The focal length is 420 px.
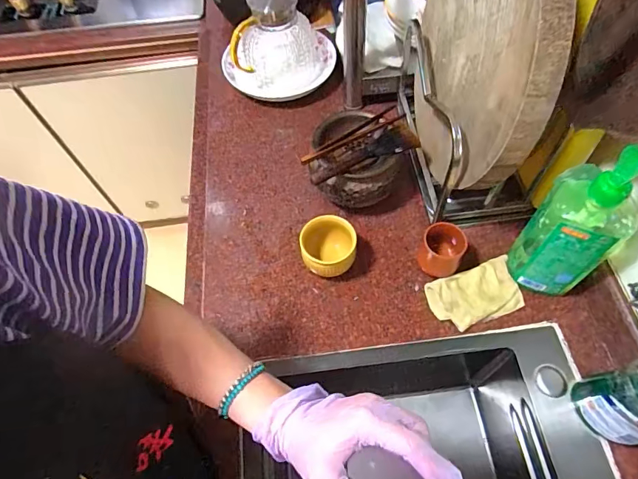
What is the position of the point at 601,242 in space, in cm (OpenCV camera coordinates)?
(32.0, 0.4, 46.4)

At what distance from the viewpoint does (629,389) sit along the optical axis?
1.472ft

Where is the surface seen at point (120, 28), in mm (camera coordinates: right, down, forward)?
(-433, -462, 926)

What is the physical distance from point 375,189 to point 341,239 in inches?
3.67

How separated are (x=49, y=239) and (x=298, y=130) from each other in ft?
1.791

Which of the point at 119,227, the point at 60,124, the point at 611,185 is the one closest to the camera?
the point at 119,227

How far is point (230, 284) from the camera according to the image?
638 millimetres

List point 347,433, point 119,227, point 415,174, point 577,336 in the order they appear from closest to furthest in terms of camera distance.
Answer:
point 347,433 → point 119,227 → point 577,336 → point 415,174

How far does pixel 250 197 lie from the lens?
715mm

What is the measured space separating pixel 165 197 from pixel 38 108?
17.99 inches

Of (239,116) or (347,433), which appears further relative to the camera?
(239,116)

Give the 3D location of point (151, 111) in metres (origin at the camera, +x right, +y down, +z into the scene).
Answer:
(-0.454, -0.349, 1.148)

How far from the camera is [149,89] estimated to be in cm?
107.5

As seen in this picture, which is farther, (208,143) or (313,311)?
(208,143)

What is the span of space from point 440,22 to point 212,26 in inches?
22.10

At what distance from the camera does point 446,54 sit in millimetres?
587

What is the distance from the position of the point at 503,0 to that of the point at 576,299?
0.410 metres

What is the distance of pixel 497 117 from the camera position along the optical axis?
46.8cm

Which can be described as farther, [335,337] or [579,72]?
[335,337]

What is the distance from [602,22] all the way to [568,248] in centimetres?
24.0

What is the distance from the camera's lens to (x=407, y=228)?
668 mm

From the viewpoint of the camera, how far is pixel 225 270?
2.135 feet

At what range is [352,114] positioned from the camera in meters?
0.657
